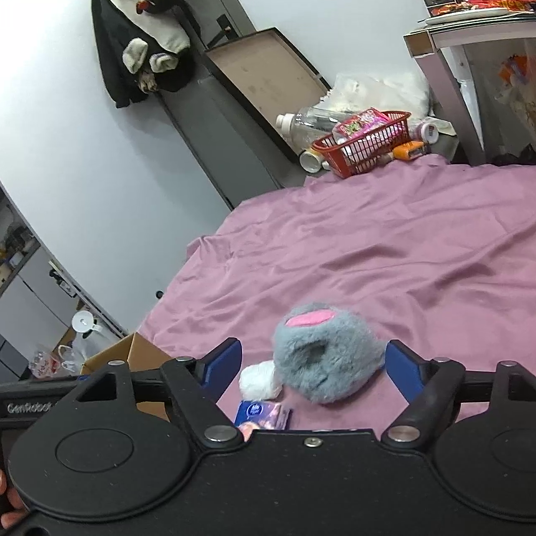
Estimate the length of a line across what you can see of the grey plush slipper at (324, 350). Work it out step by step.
Real size ≈ 8.7 cm
Endpoints: (288, 387), (359, 316)
Size in pixels = √((359 − 288)² + (387 − 316)²) = 100 px
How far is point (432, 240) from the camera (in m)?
0.357
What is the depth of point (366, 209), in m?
0.485
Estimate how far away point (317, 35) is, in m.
0.821
